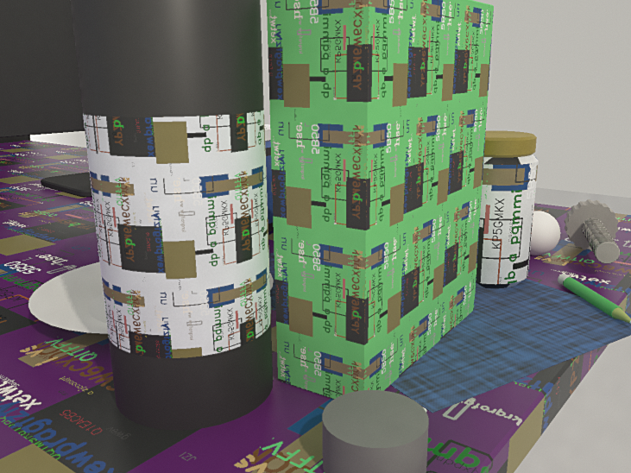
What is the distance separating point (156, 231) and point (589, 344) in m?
0.287

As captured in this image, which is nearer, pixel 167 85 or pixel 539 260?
pixel 167 85

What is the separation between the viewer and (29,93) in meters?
0.869

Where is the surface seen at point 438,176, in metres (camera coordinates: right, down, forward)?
(0.073, -0.036, 0.361)

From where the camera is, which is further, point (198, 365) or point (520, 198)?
point (520, 198)

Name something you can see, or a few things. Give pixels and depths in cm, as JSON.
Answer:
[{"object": "bolt", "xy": [593, 229], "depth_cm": 55.8}, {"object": "box", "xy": [373, 176], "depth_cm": 29.5}, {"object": "cylinder", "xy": [375, 443], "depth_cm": 25.3}, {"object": "pen", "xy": [595, 299], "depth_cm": 45.4}]

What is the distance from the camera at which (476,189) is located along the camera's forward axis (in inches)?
16.57

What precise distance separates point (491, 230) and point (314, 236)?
0.711 feet

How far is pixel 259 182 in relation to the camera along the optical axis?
12.01 inches

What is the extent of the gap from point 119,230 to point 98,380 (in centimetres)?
11.9

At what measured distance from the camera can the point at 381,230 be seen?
310mm

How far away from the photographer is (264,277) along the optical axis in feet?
1.051

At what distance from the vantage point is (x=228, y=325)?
0.302 meters

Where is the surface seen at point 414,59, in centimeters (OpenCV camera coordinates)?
(5.1, -9.1, 31.5)

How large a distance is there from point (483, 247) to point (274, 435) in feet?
0.844

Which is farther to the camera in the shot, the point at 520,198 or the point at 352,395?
the point at 520,198

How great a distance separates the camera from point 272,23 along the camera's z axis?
0.987 ft

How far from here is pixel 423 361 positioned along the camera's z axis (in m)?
0.376
